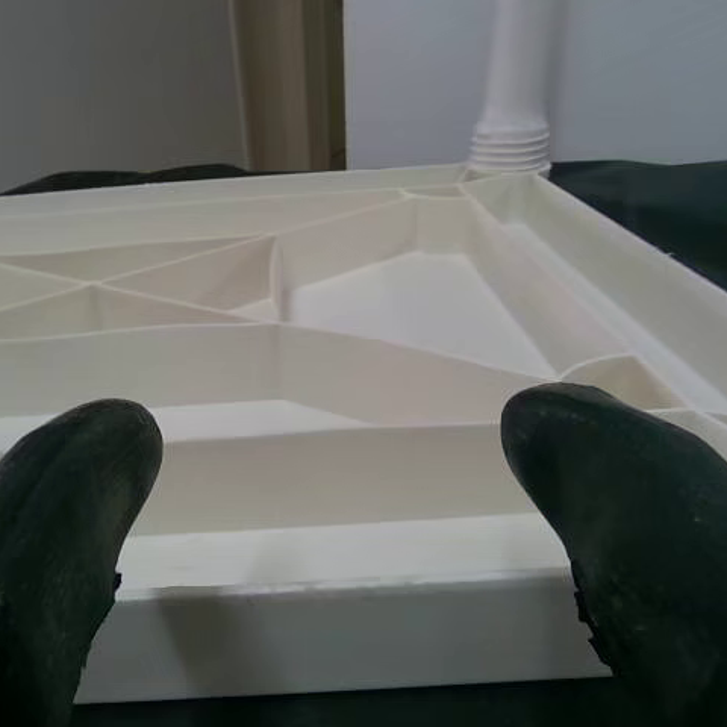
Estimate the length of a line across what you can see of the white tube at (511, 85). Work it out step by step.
Actual size ≈ 4.9 cm
Endpoints: (486, 84), (548, 88)
Size in the image = √((548 - 486)² + (88 - 84)²) = 62 px
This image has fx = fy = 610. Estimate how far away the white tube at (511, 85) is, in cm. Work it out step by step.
Distance = focal length · actual size / size in the image = 610 · 4.9 / 62 = 48.2 cm
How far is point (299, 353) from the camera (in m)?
0.205
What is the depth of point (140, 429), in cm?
9.4
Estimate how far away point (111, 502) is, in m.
0.082
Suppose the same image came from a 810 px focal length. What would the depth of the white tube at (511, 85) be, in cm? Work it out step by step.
Distance = focal length · actual size / size in the image = 810 · 4.9 / 62 = 64.0 cm
